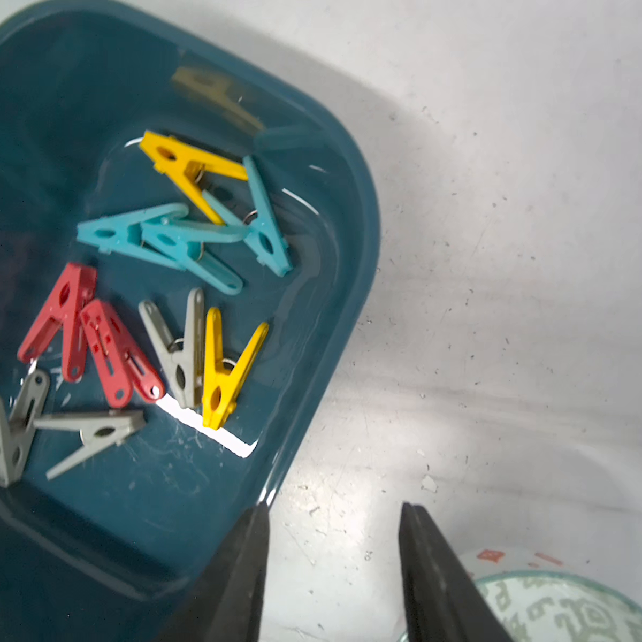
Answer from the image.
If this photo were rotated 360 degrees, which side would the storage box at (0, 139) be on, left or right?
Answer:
Left.
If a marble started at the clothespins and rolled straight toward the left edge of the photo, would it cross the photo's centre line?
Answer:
No.
